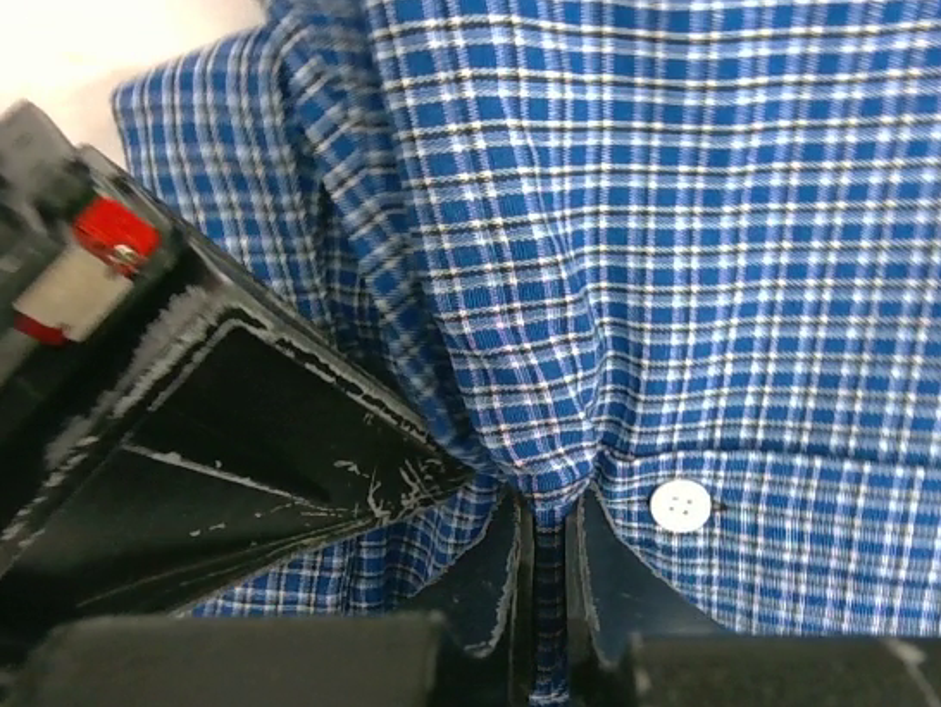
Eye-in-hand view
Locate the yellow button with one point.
yellow button not found
Point to the white button.
(681,504)
